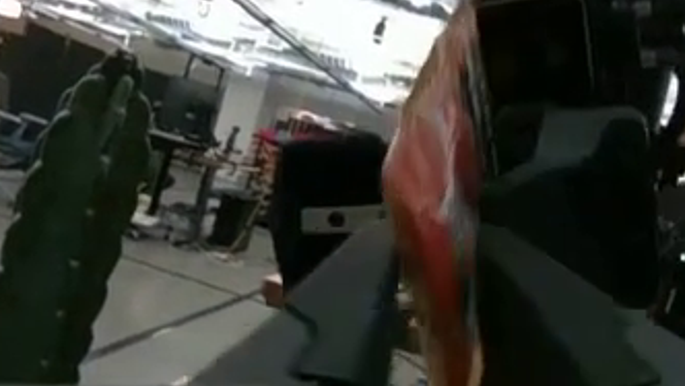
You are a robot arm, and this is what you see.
Of pixel (151, 67) and the packet at (444, 180), the one farther from the camera is pixel (151, 67).
The distance separating pixel (481, 279) and pixel (650, 217) is roughly 0.4 ft.
Relative to the camera, pixel (238, 228) sits at a depth of 18.8 ft.
The depth of pixel (219, 98) is 18.7 ft.
Pixel (481, 279) lies at roughly 0.3 ft from the camera.
The distance between the camera and pixel (650, 217) comes out to 0.6 ft.
The distance from the camera to pixel (244, 135) is 18.8 ft.
Looking through the camera, pixel (609, 129) is about 0.6 ft away.
